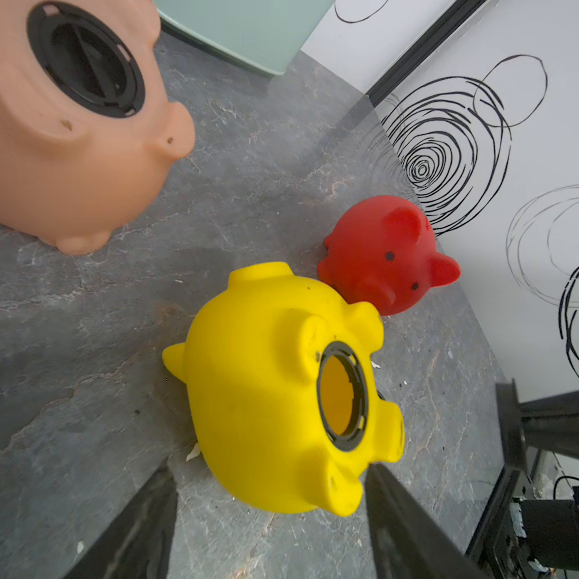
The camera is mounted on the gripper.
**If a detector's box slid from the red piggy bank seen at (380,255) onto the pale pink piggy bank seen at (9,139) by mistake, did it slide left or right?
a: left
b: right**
a

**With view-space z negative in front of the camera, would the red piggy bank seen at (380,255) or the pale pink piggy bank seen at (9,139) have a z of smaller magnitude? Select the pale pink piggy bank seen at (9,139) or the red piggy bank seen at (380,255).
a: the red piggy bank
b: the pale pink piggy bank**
b

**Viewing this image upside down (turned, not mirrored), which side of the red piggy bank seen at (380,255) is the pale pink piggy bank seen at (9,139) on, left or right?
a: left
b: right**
b

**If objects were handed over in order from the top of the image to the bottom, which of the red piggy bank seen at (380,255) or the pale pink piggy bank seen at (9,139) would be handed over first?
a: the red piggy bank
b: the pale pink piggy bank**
b

